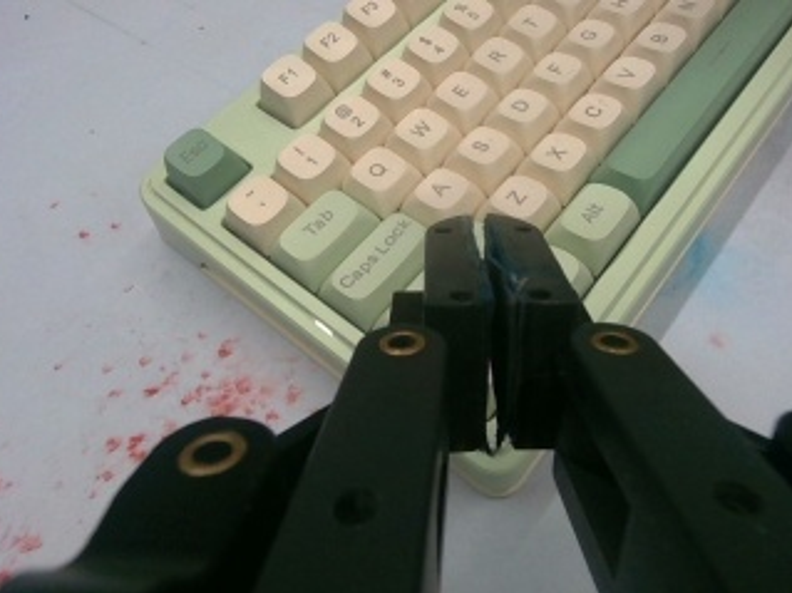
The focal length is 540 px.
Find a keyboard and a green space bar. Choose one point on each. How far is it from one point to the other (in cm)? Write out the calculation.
Keyboard: at (572, 115), depth ≈ 15.5 cm
Green space bar: at (641, 167), depth ≈ 14.5 cm
Offset across the image ≈ 2.4 cm
Depth offset = 15.5 - 14.5 = 1.0 cm
Distance = sqrt(offset across the image^2 + depth offset^2) = sqrt(2.4^2 + 1.0^2) = 2.6 cm
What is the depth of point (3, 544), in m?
0.144
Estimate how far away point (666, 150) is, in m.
0.147
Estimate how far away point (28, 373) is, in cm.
17.0
